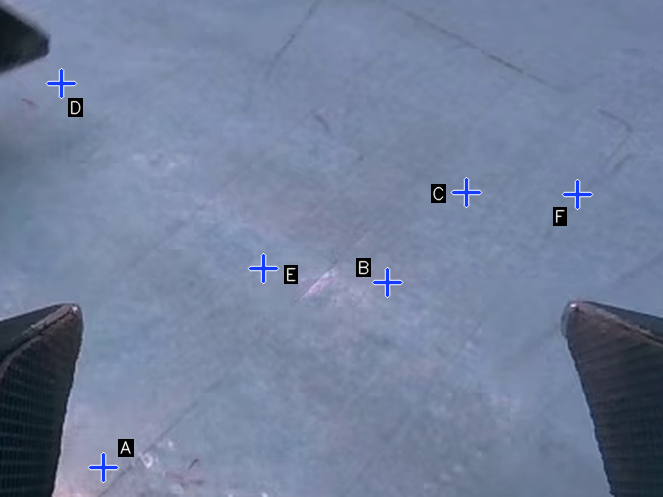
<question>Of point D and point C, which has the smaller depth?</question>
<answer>point C</answer>
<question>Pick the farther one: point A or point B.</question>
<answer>point B</answer>
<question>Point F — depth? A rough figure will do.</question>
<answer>0.18 meters</answer>
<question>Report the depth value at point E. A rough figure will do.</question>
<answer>0.16 meters</answer>
